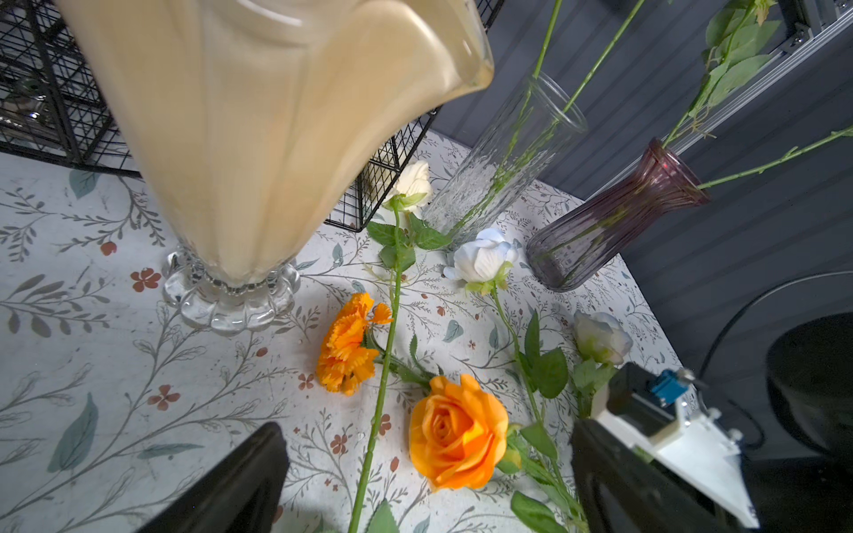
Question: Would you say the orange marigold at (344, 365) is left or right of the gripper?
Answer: Left

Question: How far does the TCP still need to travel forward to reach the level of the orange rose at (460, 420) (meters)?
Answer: Approximately 0.070 meters

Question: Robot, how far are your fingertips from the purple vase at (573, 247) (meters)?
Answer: Approximately 0.412 meters

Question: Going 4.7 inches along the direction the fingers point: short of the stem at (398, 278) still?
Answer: Yes

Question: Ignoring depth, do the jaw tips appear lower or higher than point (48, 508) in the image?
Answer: Higher

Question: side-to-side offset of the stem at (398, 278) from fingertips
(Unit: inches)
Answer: 1.1 inches to the left

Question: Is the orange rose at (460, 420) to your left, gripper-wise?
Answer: No

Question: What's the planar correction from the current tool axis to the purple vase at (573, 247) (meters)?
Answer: 0.216 meters to the right, then 0.086 meters down

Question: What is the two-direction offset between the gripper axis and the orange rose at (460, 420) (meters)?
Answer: 0.023 meters to the right, then 0.086 meters down

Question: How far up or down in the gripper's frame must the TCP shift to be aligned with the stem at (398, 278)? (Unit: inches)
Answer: 2.2 inches down

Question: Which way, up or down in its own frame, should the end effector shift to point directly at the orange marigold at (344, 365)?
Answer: Down

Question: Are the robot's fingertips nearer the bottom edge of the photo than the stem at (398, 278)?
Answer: Yes

